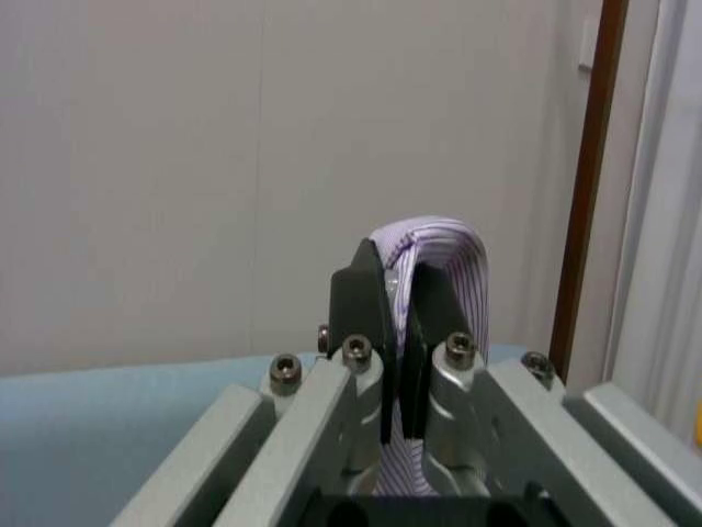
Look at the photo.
The surface at (172, 180): more than 27 cm from the lens or not?
Answer: yes
The surface at (654, 366): more than 70 cm from the lens or not?
Answer: yes
The surface at (156, 238): more than 30 cm from the lens or not?
Answer: yes
The surface at (262, 76): more than 40 cm from the lens or not?
Answer: yes
The surface at (298, 150): more than 50 cm from the lens or not?
Answer: yes
The surface at (676, 290): more than 200 cm from the lens or not?
Answer: no
Please compute the straight-line distance between the surface at (172, 180) and the surface at (298, 150). Use cm. Leave out the unit.
Answer: 22
Compute the depth of the surface at (97, 118) in camera coordinates. Use cm. Leave out the unit.
Answer: 56
